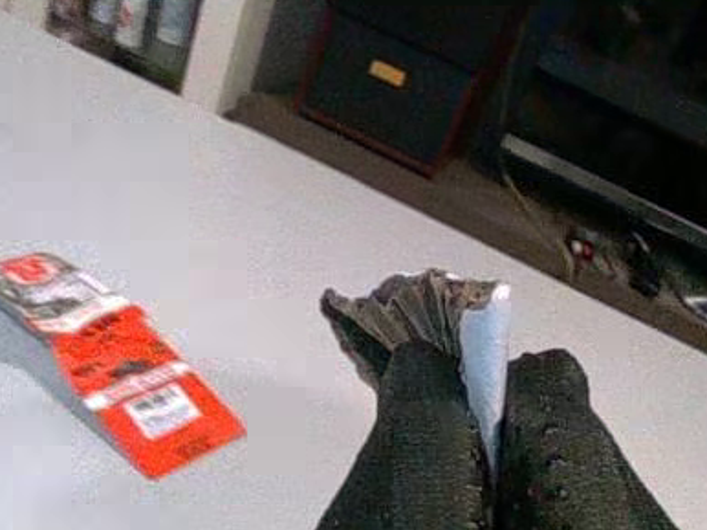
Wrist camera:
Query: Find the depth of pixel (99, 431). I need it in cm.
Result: 29.9 cm, roughly.
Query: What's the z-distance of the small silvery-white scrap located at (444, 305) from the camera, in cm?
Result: 9.3 cm.
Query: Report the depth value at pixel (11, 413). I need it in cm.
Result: It's about 29.2 cm away.
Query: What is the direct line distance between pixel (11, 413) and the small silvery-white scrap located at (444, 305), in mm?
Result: About 249 mm apart.
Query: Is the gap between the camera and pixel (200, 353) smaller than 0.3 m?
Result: no
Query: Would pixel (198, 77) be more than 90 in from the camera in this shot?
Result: no
